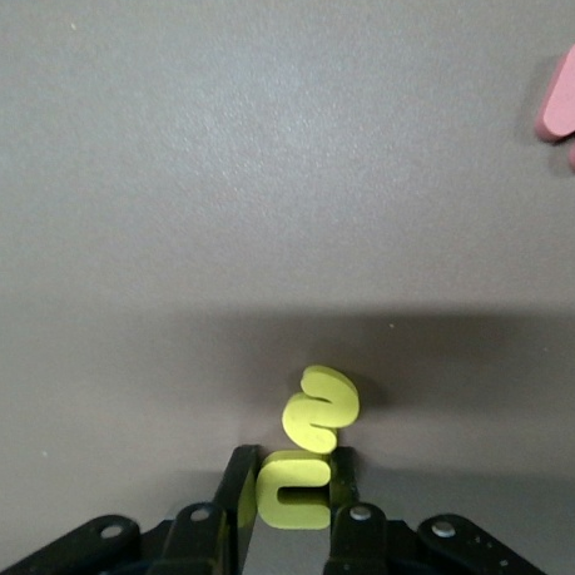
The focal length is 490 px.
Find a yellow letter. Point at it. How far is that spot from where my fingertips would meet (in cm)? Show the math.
Where the fingertips would meet: pixel (291, 475), depth ≈ 16.4 cm
Yellow letter: pixel (302, 509), depth ≈ 14.9 cm
Forward = object depth - fingertip depth = 14.9 - 16.4 = -1.5 cm
Right of the fingertips ≈ 0.4 cm
Down from the fingertips ≈ 0.5 cm
Straight-line distance = √(forward² + right² + down²) = √((-1.5)² + 0.4² + 0.5²) = 1.6 cm
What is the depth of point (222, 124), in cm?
14.5
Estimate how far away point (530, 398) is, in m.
0.15
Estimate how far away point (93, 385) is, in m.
0.16
